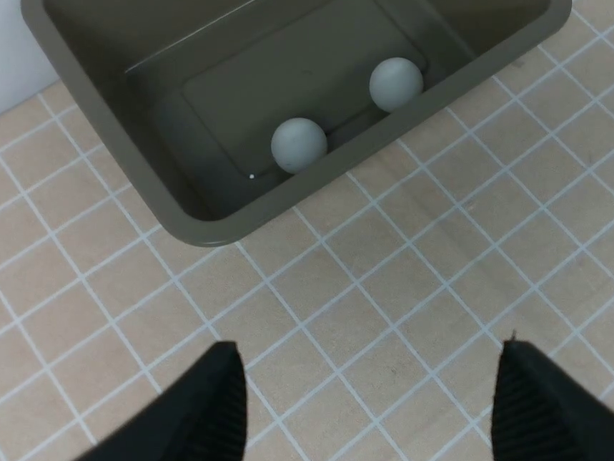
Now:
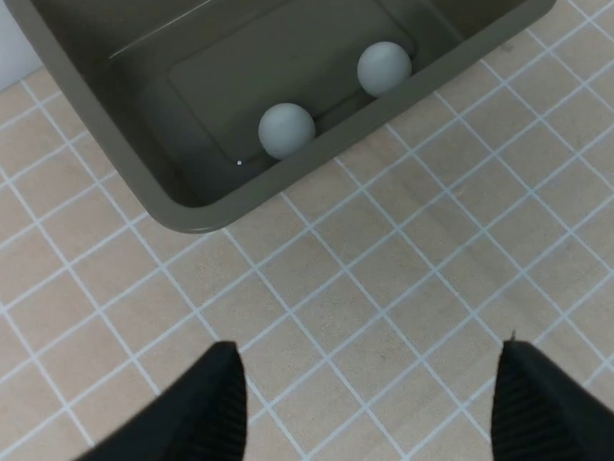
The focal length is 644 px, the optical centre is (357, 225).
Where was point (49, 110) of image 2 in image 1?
[65, 123]
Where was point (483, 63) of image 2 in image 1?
[494, 79]
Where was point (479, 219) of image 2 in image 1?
[490, 234]
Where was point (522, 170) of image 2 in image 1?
[533, 185]
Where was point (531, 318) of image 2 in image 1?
[542, 334]
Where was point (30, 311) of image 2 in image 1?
[43, 322]
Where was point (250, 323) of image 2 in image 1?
[261, 336]
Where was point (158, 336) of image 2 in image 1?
[169, 349]
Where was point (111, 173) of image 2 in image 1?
[126, 186]
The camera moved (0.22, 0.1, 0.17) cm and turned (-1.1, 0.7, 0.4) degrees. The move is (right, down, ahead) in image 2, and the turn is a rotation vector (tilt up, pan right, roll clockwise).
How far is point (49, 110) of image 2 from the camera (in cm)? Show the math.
Match in image 1: (65, 123)
Lens distortion: small
With the camera's turn undone = (65, 123) rotated by (1.1, -0.7, -0.4) degrees = (54, 112)
Disparity in x = 54 - 49 = 5 px, too small to triangulate
Estimated depth ~ 48.0 cm
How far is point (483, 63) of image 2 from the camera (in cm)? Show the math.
Match in image 1: (494, 79)
Lens distortion: small
With the camera's turn undone = (494, 79) rotated by (1.1, -0.7, -0.4) degrees = (485, 65)
Disparity in x = 485 - 483 = 2 px, too small to triangulate
Estimated depth ~ 51.3 cm
